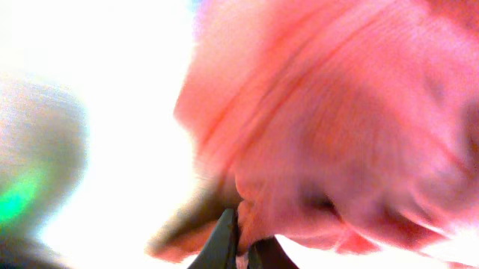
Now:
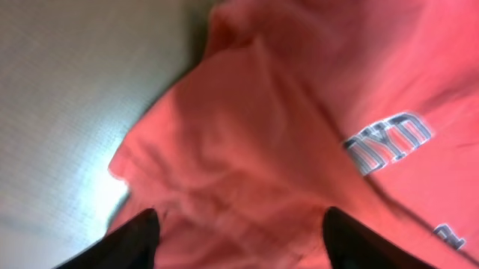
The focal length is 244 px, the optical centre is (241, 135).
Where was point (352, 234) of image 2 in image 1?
on the gripper
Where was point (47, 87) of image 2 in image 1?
out of view
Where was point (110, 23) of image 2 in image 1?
out of view
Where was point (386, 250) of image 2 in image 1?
on the gripper
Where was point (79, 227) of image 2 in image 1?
out of view
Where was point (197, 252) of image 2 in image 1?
out of view
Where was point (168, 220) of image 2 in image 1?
out of view
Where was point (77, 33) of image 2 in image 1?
out of view
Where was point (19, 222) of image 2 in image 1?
out of view
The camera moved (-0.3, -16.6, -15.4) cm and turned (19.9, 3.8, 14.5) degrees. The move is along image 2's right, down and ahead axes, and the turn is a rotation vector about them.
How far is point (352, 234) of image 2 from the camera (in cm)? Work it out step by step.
In image 1: it moves with the camera, so can't triangulate
Depth by eye ≈ 7.2 cm
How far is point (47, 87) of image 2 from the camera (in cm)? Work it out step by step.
In image 1: out of view, so can't triangulate
Depth by eye ≈ 15.4 cm
